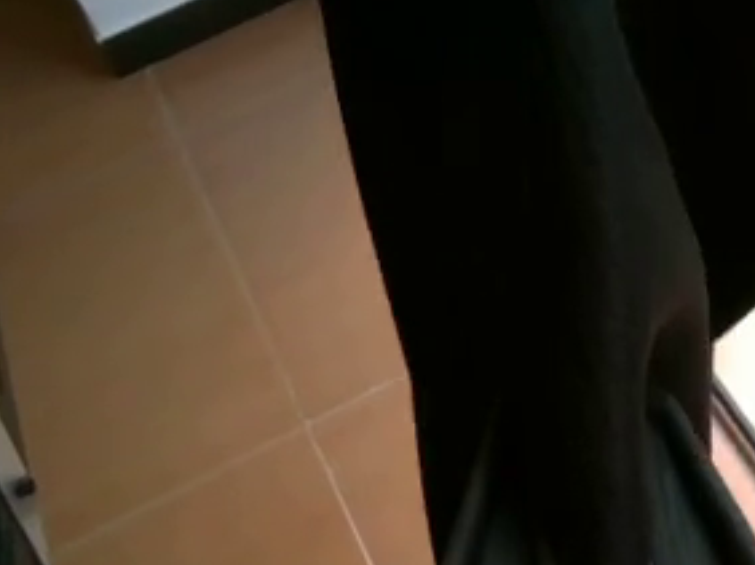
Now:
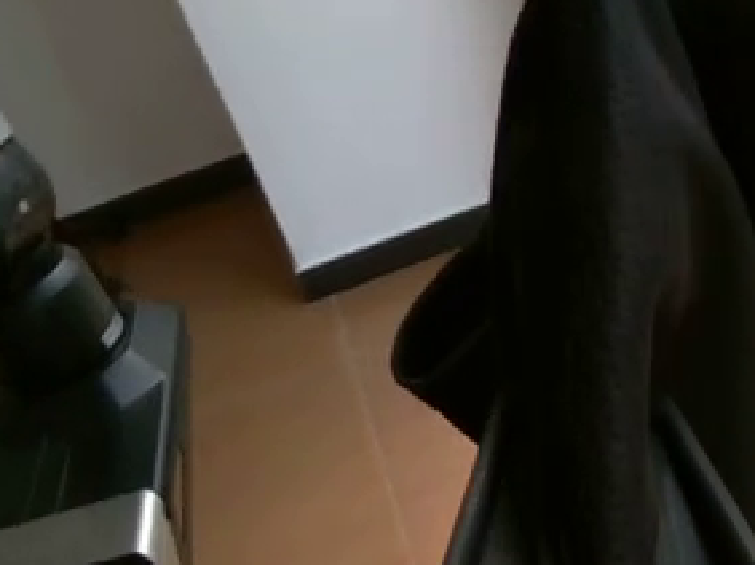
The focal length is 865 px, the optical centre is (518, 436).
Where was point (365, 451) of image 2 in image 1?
[210, 248]
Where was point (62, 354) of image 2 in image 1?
out of view
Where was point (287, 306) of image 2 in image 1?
[93, 84]
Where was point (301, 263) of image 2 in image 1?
[102, 30]
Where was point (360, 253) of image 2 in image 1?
[174, 13]
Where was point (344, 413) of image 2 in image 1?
[179, 207]
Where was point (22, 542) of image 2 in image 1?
out of view
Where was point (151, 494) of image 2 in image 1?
out of view
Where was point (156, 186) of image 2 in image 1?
out of view
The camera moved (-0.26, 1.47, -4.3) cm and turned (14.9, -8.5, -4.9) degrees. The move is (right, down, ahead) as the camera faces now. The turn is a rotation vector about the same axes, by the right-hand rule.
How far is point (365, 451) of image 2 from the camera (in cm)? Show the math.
In image 1: (210, 248)
Lens distortion: small
Corrected for the turn = (210, 248) rotated by (-14.9, 8.5, 4.9) degrees = (361, 460)
Disparity in y = 460 - 451 = 9 px, too small to triangulate
Estimated depth ≈ 171.7 cm
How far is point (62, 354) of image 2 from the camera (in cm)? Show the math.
In image 1: out of view, so can't triangulate
Estimated depth ≈ 56.0 cm
